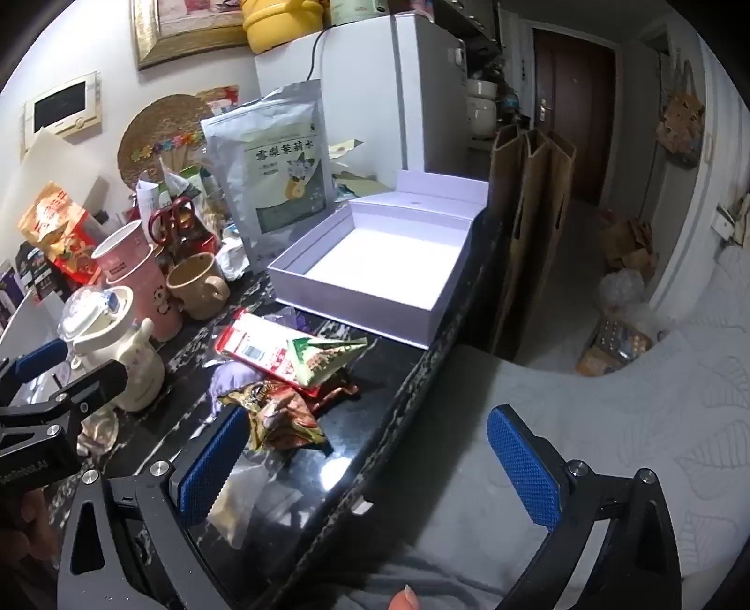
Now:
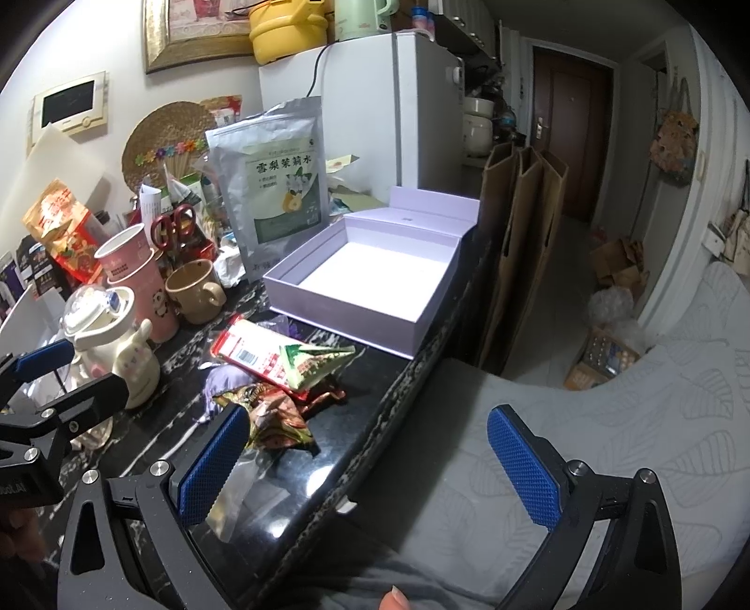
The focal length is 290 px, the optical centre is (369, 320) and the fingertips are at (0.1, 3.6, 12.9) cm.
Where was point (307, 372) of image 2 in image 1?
[317, 367]
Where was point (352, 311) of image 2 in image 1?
[362, 300]
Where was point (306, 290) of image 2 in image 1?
[313, 279]
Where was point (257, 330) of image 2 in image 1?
[262, 323]
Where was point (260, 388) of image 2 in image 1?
[267, 386]
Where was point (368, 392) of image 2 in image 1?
[382, 386]
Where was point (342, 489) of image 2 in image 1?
[357, 489]
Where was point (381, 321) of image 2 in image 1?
[393, 309]
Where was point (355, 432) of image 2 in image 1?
[369, 429]
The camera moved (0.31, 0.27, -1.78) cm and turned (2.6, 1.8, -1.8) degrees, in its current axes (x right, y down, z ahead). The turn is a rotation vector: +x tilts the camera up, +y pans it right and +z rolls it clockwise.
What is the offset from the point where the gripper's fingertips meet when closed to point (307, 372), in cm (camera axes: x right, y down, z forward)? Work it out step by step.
Same point in image 1: (317, 367)
Lens distortion: small
With the camera's turn undone = (317, 367) rotated by (-2.6, -1.8, 1.8) degrees = (305, 379)
Disparity in y = 379 - 372 = 7 px, too small to triangulate
Depth by eye ≈ 26.7 cm
Right of the camera ≈ -5.9 cm
Down from the camera ≈ 4.9 cm
From the fingertips = (right, down, depth) - fingertips = (-5.9, 4.9, 26.7) - (0.1, 3.6, 12.9) = (-6.0, 1.3, 13.8) cm
Would closing now pinch that exact spot? no
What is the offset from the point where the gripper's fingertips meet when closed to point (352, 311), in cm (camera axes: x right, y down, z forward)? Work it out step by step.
Same point in image 1: (362, 300)
Lens distortion: small
With the camera's turn undone = (362, 300) rotated by (-2.6, -1.8, 1.8) degrees = (353, 313)
Disparity in y = 313 - 311 = 2 px, too small to triangulate
Depth by eye ≈ 33.0 cm
Right of the camera = (x - centre x) · depth / focal length = (352 - 369) · 33.0 / 290 = -1.9 cm
Down from the camera = (y - centre y) · depth / focal length = (311 - 320) · 33.0 / 290 = -1.0 cm
From the fingertips = (right, down, depth) - fingertips = (-1.9, -1.0, 33.0) - (0.1, 3.6, 12.9) = (-2.0, -4.6, 20.1) cm
Would closing now pinch that exact spot? no
